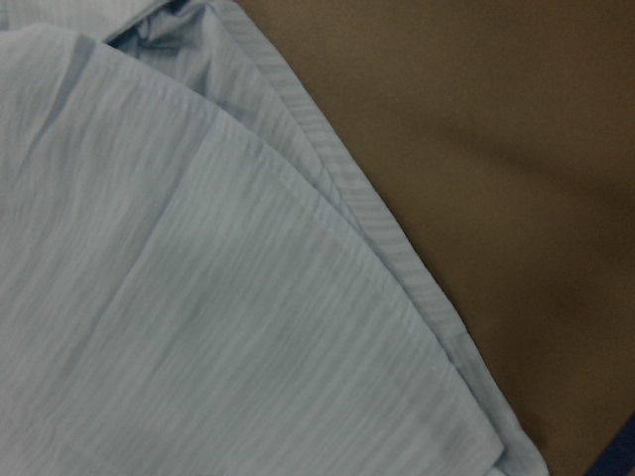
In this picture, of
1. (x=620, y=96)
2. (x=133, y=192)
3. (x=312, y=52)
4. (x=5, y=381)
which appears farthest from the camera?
(x=5, y=381)

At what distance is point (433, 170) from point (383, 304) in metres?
0.050

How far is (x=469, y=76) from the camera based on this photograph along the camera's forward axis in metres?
0.152

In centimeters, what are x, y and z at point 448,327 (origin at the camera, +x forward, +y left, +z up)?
(15.8, -4.5, -3.1)

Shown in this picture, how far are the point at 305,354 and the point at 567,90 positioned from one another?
0.413 ft

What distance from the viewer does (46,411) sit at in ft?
0.686

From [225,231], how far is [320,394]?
71mm

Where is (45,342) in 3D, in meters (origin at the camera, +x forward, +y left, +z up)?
(0.207, 0.124, -0.048)

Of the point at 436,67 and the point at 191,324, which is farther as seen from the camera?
the point at 191,324

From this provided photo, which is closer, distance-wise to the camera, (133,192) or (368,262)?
(368,262)

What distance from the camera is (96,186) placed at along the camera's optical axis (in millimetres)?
195

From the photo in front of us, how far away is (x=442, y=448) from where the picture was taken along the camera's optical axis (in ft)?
0.519

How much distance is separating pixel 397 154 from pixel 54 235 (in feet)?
0.503

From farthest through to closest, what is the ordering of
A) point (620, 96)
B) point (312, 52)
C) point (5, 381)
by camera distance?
point (5, 381) > point (312, 52) > point (620, 96)

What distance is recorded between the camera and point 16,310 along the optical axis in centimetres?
21.1

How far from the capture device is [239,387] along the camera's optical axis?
0.589ft

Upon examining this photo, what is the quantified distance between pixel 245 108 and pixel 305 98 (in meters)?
0.023

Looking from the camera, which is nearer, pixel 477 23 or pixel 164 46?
pixel 477 23

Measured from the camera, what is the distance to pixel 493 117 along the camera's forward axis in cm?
15.1

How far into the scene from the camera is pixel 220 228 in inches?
7.00

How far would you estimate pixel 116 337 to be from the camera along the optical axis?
0.637 ft

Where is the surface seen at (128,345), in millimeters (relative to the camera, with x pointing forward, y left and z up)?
(192, 80, -46)

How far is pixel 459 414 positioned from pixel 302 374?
2.26 inches
